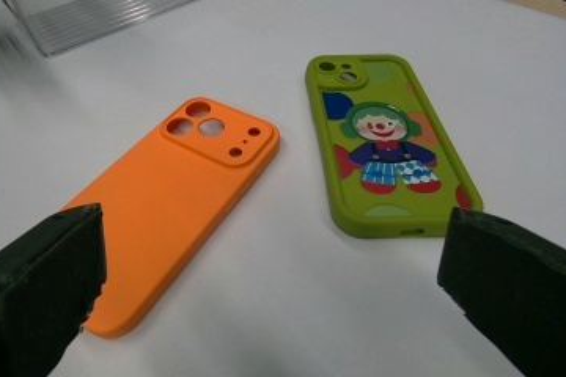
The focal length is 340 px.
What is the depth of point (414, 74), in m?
0.239
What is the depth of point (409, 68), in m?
0.244
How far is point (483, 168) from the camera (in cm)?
19.9
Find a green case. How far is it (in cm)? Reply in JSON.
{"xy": [398, 181], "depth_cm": 18.4}
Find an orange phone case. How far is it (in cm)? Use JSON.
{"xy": [173, 184], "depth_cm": 19.1}
